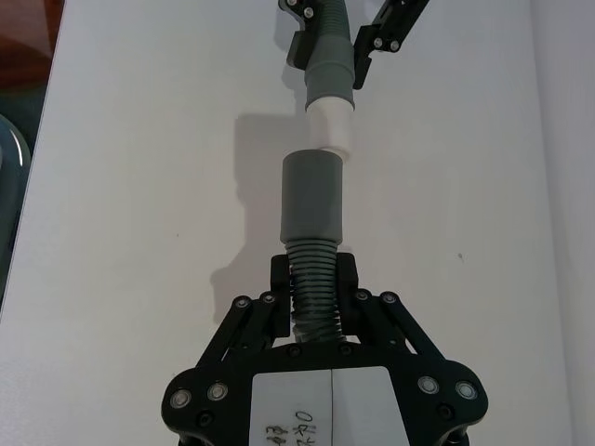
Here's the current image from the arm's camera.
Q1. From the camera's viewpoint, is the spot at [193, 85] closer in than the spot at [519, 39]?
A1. yep

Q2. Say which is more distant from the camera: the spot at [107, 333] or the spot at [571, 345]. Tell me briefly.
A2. Farther: the spot at [571, 345]

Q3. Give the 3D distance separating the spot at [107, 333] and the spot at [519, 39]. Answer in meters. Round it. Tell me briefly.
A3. About 0.47 metres.

